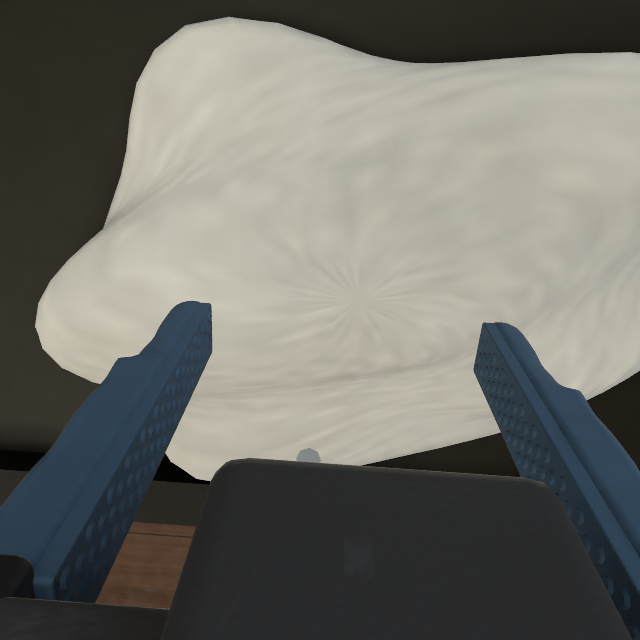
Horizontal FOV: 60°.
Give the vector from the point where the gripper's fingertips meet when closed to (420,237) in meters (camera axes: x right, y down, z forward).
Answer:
(0.030, -0.036, 0.038)

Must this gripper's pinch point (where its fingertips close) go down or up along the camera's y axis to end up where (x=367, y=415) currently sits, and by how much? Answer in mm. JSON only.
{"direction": "down", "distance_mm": 39}

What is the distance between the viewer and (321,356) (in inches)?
8.90

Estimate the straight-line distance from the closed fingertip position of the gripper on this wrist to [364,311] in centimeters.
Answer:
5.0

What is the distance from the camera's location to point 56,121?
23.5 cm

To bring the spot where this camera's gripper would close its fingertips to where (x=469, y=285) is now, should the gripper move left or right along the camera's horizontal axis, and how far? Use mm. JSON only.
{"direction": "right", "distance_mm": 50}

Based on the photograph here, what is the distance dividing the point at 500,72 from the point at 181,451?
21.5 centimetres

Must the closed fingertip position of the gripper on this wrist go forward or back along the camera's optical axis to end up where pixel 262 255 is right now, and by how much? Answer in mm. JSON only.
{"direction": "forward", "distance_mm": 43}

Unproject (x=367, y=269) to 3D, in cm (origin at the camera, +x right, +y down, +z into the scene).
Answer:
(1.8, -1.9, 21.0)

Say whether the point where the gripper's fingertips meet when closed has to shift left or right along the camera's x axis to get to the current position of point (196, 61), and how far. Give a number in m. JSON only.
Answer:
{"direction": "left", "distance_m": 0.056}

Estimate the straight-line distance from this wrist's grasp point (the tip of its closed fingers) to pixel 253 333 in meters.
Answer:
0.063

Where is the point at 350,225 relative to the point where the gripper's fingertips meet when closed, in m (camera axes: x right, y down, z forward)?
(0.004, -0.041, 0.039)

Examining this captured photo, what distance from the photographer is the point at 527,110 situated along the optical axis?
0.648 ft

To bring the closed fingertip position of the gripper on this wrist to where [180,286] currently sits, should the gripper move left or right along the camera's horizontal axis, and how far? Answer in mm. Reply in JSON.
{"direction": "left", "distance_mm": 63}

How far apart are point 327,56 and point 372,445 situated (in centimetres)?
17.1

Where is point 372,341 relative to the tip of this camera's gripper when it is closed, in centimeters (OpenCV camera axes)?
(1.4, 0.4, 5.4)

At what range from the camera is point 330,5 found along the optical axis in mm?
214

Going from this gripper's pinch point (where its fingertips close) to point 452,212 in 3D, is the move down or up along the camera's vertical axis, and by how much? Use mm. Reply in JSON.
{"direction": "up", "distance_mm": 45}

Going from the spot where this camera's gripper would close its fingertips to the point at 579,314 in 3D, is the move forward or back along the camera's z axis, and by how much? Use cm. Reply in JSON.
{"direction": "forward", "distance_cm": 5.9}

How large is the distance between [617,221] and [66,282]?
219 millimetres
